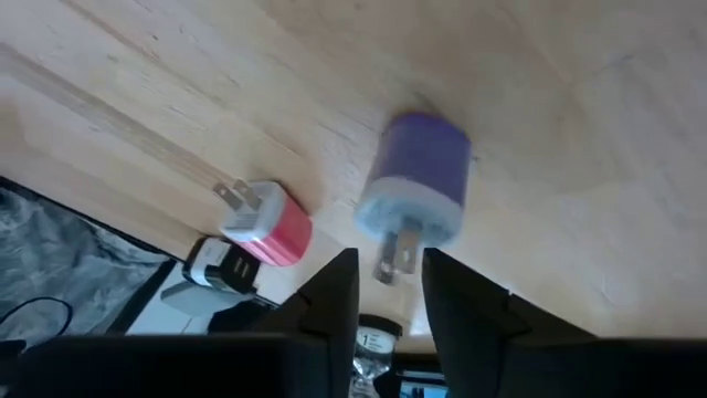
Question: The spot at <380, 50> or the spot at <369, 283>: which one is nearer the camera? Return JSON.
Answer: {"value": "spot at <380, 50>"}

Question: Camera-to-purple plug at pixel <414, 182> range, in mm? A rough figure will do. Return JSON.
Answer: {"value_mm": 109}

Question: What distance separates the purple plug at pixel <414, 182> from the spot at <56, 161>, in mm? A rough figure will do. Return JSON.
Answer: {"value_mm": 245}

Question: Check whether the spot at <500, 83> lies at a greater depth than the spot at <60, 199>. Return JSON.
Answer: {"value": false}

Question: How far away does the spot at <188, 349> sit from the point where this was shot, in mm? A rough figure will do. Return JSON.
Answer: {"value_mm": 35}

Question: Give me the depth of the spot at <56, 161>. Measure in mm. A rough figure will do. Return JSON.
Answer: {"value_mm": 230}

